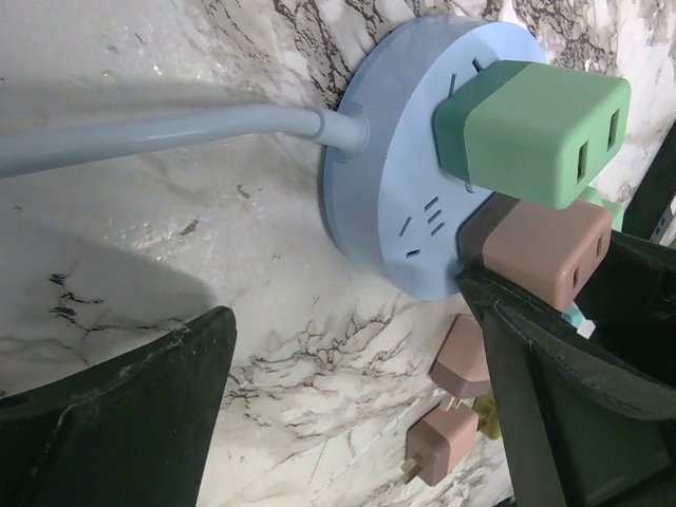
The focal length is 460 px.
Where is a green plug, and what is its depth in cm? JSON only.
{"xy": [529, 124], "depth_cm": 12.7}
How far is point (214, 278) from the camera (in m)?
0.150
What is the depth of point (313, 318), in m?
0.192
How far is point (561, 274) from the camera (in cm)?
15.9
